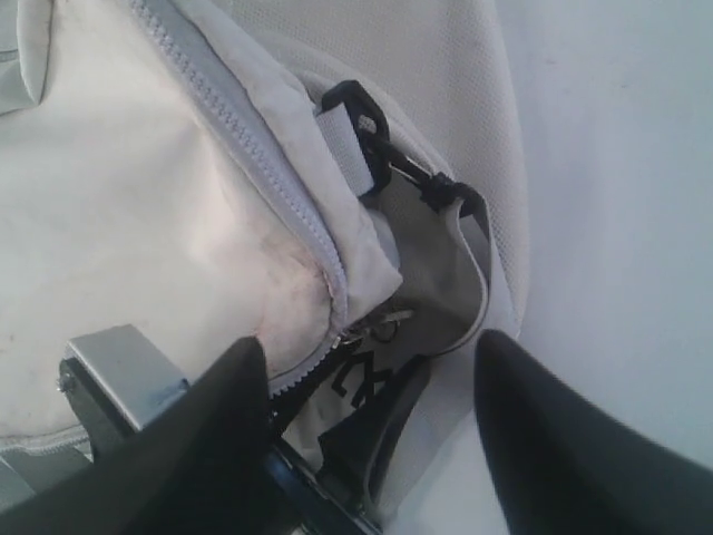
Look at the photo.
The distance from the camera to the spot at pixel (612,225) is two hundred seventy millimetres.
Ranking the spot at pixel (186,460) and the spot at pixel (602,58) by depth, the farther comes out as the spot at pixel (602,58).
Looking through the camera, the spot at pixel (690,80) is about two hundred fifty-two millimetres away.
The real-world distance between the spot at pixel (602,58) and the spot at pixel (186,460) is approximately two hundred sixty-four millimetres.
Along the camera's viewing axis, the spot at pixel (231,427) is ninety-four millimetres out.
